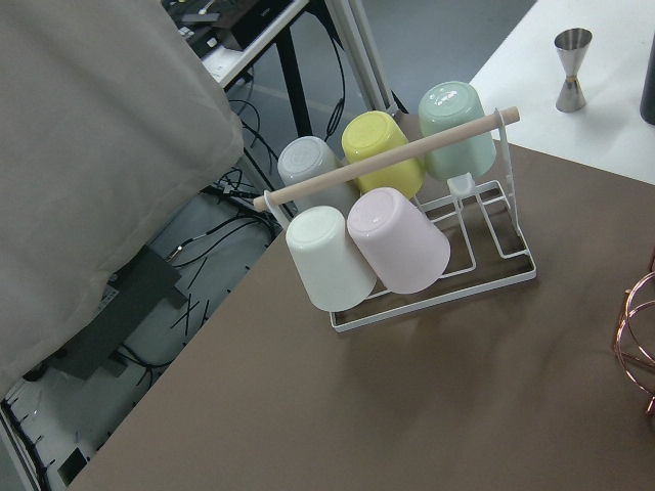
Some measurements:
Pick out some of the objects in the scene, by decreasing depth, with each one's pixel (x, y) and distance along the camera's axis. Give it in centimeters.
- metal jigger: [582, 49], 67.2 cm
- white cup rack: [483, 218], 56.5 cm
- yellow cup: [375, 132], 44.9 cm
- white cup: [335, 276], 44.5 cm
- green cup: [446, 105], 43.7 cm
- copper wire rack: [629, 349], 42.1 cm
- pink cup: [408, 254], 41.7 cm

